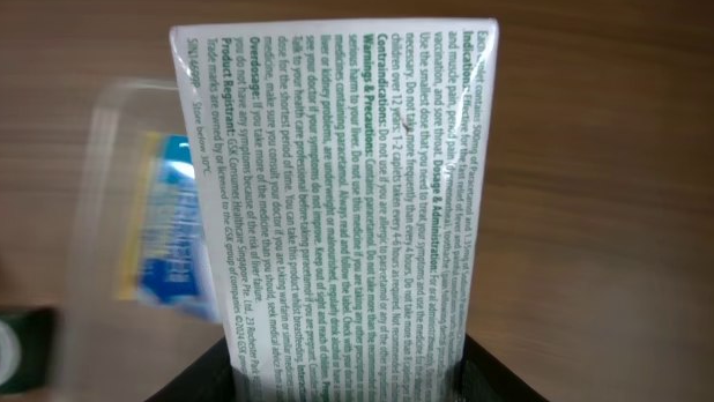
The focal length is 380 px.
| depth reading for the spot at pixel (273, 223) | 69 mm |
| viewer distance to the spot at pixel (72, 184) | 332 mm |
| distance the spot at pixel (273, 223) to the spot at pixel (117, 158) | 329 mm |
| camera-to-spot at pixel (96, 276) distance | 322 mm |
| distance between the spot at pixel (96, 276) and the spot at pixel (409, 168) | 354 mm |
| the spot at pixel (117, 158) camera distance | 329 mm |
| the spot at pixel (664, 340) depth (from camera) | 270 mm |
